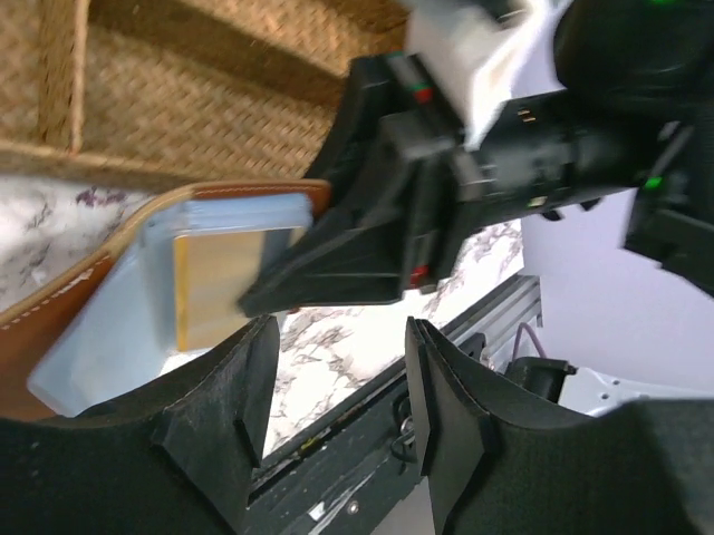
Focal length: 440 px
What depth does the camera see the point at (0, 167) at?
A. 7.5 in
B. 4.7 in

A

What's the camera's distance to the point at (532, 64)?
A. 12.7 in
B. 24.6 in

B

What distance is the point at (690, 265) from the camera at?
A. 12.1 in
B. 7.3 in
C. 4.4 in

B

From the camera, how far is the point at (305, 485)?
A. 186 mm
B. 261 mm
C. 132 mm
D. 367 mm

D

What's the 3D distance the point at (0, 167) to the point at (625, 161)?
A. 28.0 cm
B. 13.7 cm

A

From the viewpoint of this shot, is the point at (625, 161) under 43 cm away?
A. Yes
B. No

A

